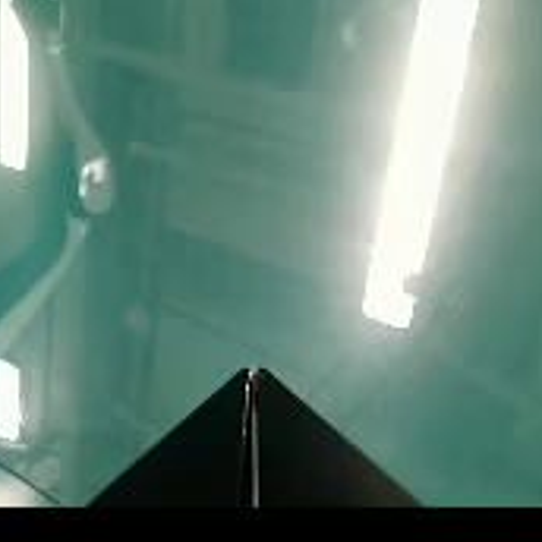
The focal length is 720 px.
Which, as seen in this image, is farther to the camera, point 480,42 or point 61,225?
point 61,225

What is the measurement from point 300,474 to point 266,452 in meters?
0.02

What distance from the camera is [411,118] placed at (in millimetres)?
303

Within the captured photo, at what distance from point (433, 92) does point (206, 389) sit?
0.20 metres

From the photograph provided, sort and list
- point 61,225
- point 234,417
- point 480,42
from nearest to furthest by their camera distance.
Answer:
1. point 234,417
2. point 480,42
3. point 61,225

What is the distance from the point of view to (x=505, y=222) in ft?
0.97

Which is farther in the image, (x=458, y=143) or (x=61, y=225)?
(x=61, y=225)

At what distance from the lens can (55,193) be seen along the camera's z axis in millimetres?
419

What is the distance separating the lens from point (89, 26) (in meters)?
0.37

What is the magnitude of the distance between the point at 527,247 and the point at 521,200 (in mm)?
19

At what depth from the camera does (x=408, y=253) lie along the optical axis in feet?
1.05

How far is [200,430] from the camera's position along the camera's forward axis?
130 mm

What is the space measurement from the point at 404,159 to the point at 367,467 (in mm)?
212

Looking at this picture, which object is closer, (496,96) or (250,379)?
(250,379)

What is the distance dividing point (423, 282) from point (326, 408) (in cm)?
8.6

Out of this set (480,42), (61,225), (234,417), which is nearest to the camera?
(234,417)

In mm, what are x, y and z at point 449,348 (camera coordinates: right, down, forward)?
(78, 34, 323)

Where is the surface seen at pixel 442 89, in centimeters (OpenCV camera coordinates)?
(6.8, -7.2, 29.4)

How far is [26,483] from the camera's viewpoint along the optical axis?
0.51 m

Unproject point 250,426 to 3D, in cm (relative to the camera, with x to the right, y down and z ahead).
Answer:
(-0.4, 3.2, 14.6)

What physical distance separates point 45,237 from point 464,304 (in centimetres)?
25.2

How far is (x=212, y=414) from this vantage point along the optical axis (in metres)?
0.14

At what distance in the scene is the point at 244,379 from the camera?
0.16m
